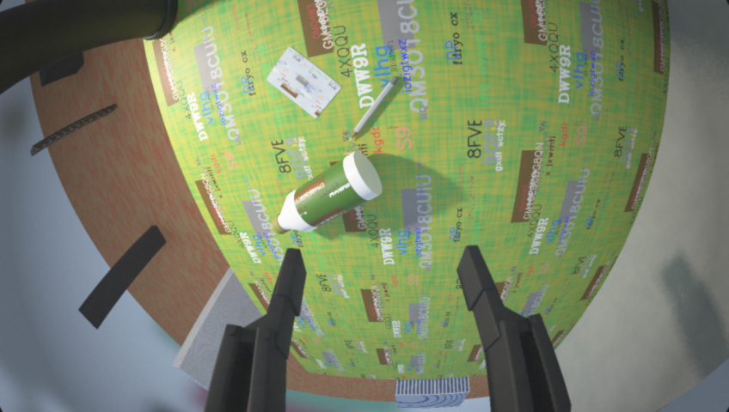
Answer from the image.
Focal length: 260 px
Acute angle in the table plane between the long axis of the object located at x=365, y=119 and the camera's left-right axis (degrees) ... 55
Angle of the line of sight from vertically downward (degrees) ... 34
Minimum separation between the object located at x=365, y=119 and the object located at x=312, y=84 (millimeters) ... 43
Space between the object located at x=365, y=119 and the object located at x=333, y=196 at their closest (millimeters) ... 18
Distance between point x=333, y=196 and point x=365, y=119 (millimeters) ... 101
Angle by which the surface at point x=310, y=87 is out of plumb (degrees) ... 90
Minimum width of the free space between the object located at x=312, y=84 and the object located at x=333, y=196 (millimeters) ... 64
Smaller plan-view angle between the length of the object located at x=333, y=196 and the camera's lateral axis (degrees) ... 35
